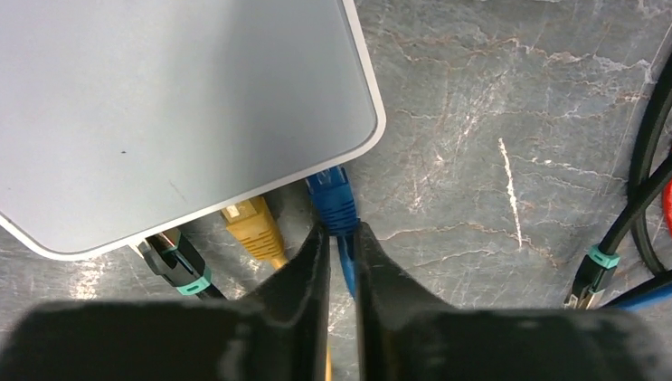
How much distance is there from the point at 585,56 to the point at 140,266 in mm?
176

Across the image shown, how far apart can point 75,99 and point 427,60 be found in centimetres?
9.5

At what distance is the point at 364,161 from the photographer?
0.139 metres

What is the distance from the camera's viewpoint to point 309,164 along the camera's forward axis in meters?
0.115

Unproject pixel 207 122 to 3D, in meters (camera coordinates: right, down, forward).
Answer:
(-0.033, -0.017, 0.101)

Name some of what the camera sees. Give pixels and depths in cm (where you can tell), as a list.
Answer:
- teal ring (196, 284)
- pale grey switch box (139, 81): 9.2 cm
- marbled grey table (519, 99): 13.4 cm
- yellow plug (251, 225): 12.8 cm
- blue plug (334, 196): 12.5 cm
- blue cable (347, 266)

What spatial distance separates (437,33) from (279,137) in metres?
0.056

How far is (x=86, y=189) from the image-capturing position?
10.3 centimetres

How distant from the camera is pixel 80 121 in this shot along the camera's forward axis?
93mm

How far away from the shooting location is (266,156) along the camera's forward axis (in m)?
0.109

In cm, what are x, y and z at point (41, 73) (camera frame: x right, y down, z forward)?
(-6.5, -2.6, 8.7)

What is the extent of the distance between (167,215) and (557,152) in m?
0.143

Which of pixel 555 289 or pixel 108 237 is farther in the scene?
pixel 555 289

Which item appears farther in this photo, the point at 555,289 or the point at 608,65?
the point at 555,289

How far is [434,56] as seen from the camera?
0.392 ft

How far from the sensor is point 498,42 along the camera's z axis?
0.120m

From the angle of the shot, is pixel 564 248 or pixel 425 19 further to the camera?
pixel 564 248

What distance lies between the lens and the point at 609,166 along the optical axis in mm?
162
